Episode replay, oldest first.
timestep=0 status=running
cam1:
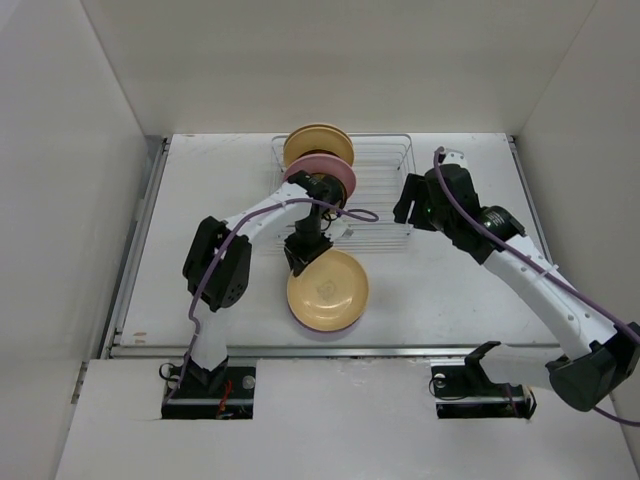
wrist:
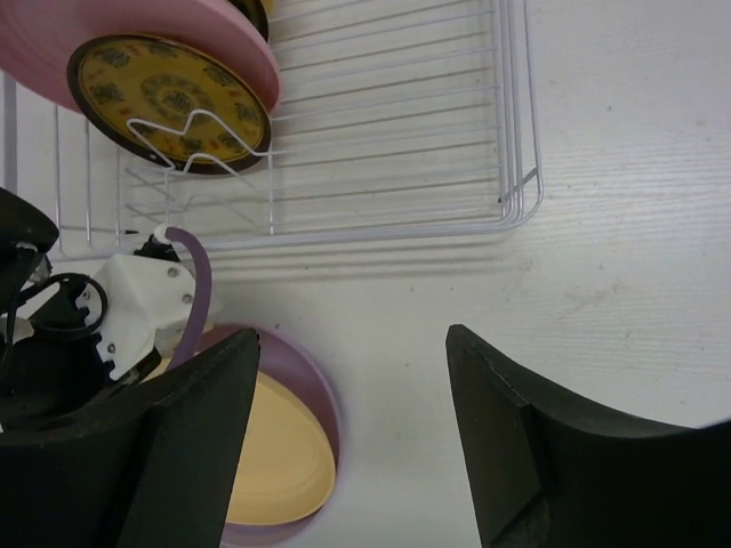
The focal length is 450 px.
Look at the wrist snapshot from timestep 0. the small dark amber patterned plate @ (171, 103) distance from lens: 36 cm
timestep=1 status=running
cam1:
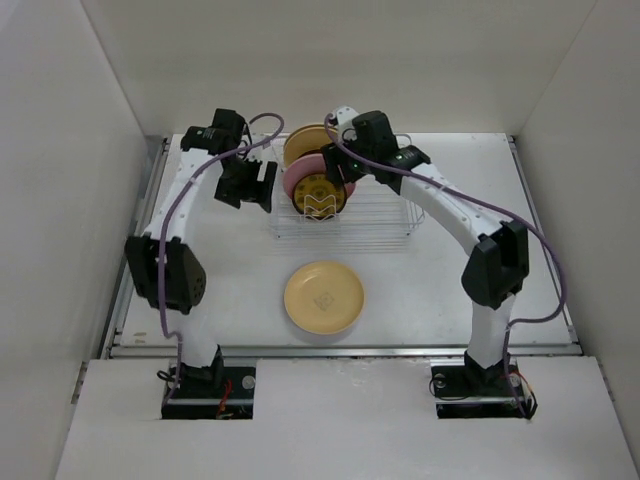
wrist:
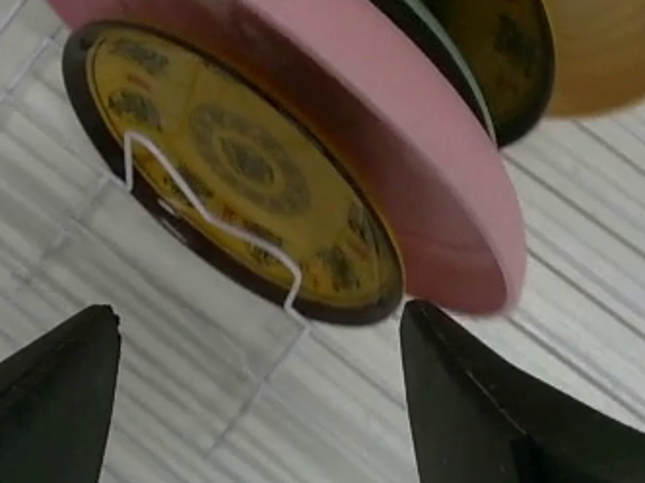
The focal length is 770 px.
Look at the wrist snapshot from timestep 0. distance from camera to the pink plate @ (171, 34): 30 cm
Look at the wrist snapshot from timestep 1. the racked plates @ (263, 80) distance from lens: 22 cm
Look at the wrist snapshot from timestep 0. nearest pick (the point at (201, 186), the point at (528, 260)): The point at (528, 260)
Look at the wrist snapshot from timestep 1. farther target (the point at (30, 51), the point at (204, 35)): The point at (30, 51)
